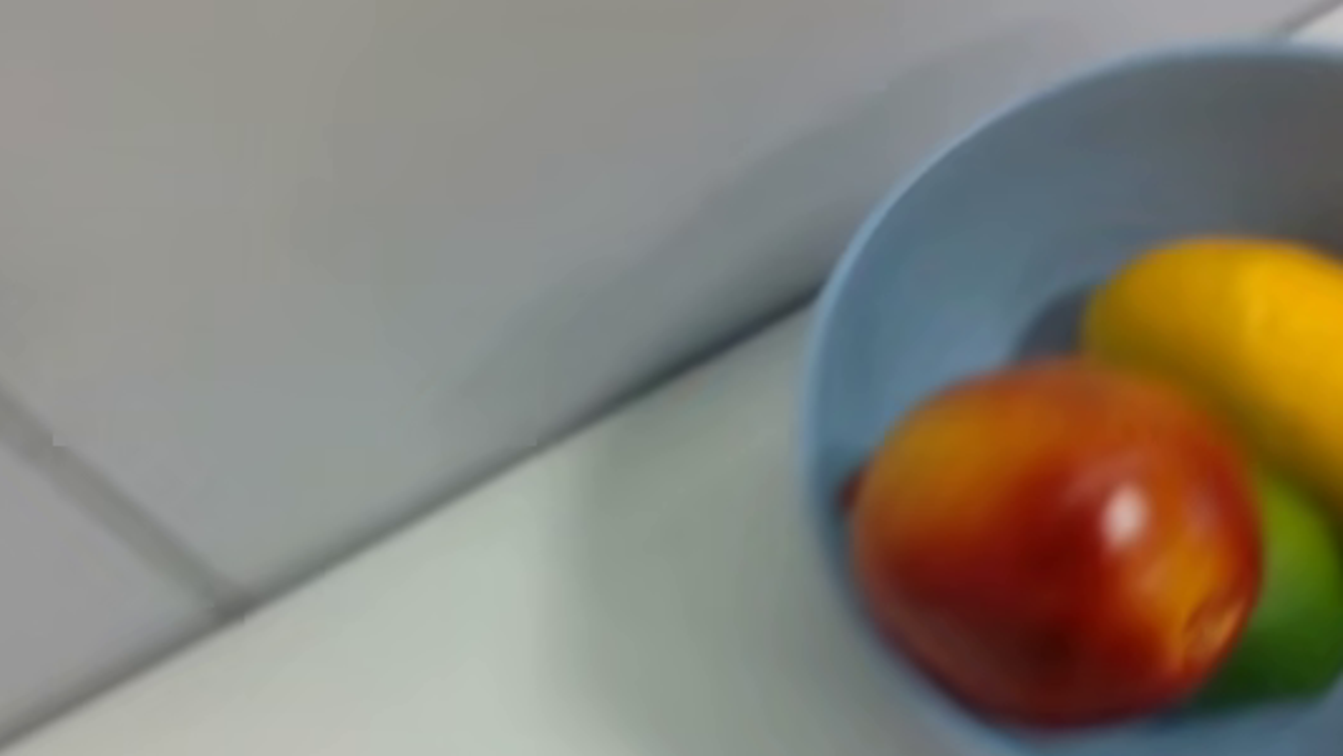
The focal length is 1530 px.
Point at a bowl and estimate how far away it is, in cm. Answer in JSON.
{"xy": [971, 275], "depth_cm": 41.8}
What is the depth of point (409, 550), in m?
0.427
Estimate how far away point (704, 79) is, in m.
0.364
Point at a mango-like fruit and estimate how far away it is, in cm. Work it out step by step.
Location: (1054, 522)
Endpoints: (1021, 369), (1091, 722)
Size in pixels = sqrt((1091 - 1021)^2 + (722 - 369)^2) = 360 px
Actual size: about 7.4 cm
Depth = focal length * actual size / size in pixels = 1530 * 7.4 / 360 = 31.4 cm
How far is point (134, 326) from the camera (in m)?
0.346
